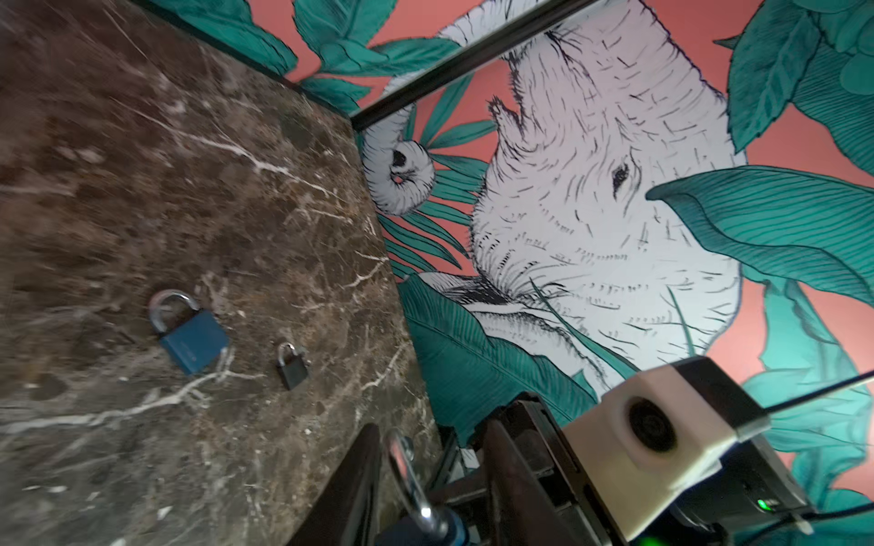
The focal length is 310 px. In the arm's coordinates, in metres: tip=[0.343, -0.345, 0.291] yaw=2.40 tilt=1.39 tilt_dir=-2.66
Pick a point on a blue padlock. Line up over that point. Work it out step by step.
Blue padlock: at (195, 342)
Where the gripper would land: (40, 498)
Offset right in the picture ≈ 0.032 m
Offset up in the picture ≈ 0.110 m
Picture right, in the arm's axes = (cos(yaw), sin(yaw)) = (cos(2.40), sin(2.40)) = (-0.737, 0.675)
Picture up, in the arm's axes = (-sin(yaw), cos(yaw)) = (-0.675, -0.737)
Move = offset right × picture right + offset up × picture up = 0.032 × (-0.737, 0.675) + 0.110 × (-0.675, -0.737) = (-0.098, -0.059) m
New position = tip + move = (0.343, -0.345) + (-0.098, -0.059) = (0.245, -0.404) m
Length of the move = √((-0.098)² + (-0.059)²) = 0.114 m
Already lined up (within 0.02 m)? 0.114 ≥ 0.02, so no
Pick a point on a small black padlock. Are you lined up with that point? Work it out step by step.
Small black padlock: at (292, 370)
Where the gripper would land: (40, 498)
Offset right in the picture ≈ 0.145 m
Offset up in the picture ≈ 0.129 m
Picture right, in the arm's axes = (cos(yaw), sin(yaw)) = (cos(2.40), sin(2.40)) = (-0.737, 0.675)
Picture up, in the arm's axes = (-sin(yaw), cos(yaw)) = (-0.675, -0.737)
Move = offset right × picture right + offset up × picture up = 0.145 × (-0.737, 0.675) + 0.129 × (-0.675, -0.737) = (-0.194, 0.003) m
New position = tip + move = (0.343, -0.345) + (-0.194, 0.003) = (0.149, -0.342) m
Length of the move = √((-0.194)² + 0.003²) = 0.194 m
Lined up (within 0.02 m)? 0.194 ≥ 0.02, so no
